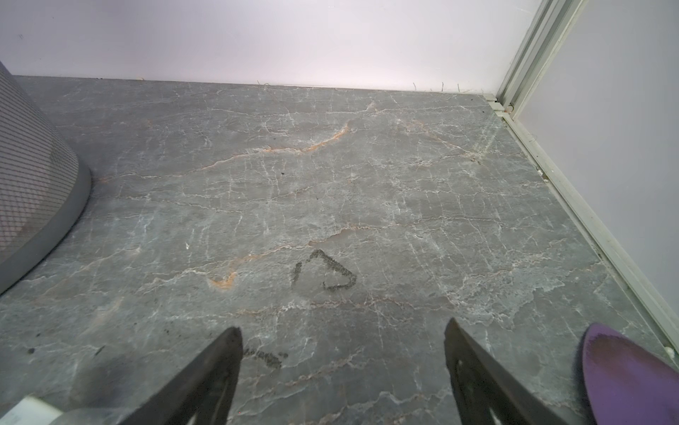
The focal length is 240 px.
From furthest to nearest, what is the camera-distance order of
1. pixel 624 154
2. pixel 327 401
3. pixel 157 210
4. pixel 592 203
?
pixel 592 203 > pixel 624 154 > pixel 157 210 > pixel 327 401

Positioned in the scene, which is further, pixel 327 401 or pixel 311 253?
pixel 311 253

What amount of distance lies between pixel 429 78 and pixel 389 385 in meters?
0.41

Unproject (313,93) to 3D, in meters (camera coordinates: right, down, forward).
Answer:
(-0.045, -0.160, 0.365)

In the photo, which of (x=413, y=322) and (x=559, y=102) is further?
(x=559, y=102)

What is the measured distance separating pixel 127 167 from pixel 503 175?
0.41m

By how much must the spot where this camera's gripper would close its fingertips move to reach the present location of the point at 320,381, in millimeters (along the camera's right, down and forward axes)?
(-12, 49, 49)

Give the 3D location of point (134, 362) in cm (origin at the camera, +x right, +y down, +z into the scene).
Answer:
(-12.8, 9.1, 14.7)

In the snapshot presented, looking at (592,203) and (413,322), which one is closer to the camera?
(413,322)

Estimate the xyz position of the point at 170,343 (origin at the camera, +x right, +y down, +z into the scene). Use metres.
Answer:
(-0.112, 0.083, 0.153)

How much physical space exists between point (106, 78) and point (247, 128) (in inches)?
12.03

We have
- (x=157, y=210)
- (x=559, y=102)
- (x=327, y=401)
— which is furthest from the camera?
(x=559, y=102)

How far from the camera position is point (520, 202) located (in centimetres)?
23.8

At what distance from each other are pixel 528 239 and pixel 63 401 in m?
0.34

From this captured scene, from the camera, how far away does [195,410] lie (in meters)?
0.07

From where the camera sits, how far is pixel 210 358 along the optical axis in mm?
74

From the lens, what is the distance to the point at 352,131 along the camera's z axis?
30.5cm

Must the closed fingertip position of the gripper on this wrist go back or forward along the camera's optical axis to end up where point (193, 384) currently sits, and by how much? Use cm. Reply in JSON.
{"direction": "back", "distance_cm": 2.9}

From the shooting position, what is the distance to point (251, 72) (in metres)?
0.40

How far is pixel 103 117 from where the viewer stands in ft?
1.01

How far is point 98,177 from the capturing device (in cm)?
24.1

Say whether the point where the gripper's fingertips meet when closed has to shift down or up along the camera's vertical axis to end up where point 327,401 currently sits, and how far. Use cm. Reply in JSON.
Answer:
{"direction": "down", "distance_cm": 5.6}

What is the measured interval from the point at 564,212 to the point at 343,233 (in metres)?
0.22

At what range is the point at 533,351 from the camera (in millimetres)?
156

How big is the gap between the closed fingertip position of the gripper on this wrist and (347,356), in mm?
70

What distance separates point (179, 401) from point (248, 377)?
0.10 metres

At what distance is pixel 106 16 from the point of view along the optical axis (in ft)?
1.13
